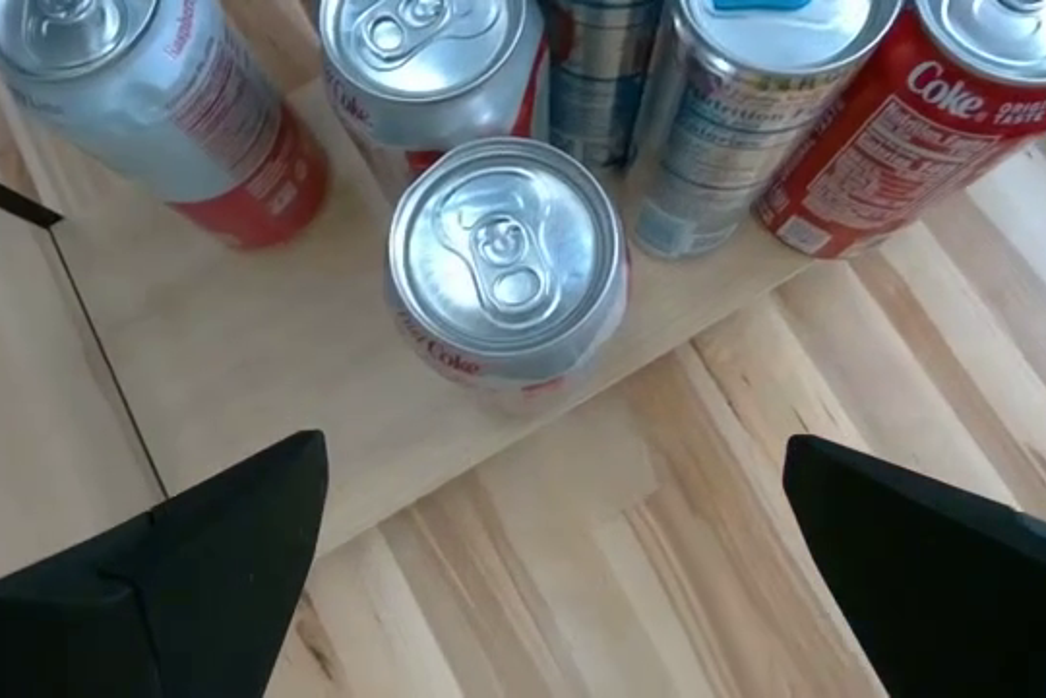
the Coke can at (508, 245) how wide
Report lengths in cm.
6.1 cm.
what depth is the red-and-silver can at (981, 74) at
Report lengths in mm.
152 mm.
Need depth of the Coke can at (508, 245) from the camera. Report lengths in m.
0.150 m.
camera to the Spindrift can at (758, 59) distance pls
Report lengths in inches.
5.7 in.
